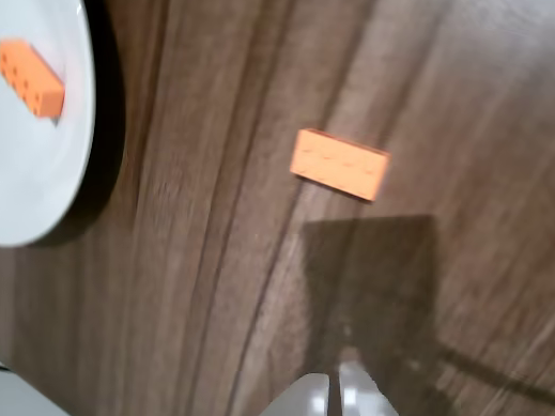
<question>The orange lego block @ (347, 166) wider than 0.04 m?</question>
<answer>no</answer>
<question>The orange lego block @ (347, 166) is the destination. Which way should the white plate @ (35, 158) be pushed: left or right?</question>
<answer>right</answer>
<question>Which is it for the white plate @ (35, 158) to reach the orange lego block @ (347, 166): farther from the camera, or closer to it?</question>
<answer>closer</answer>
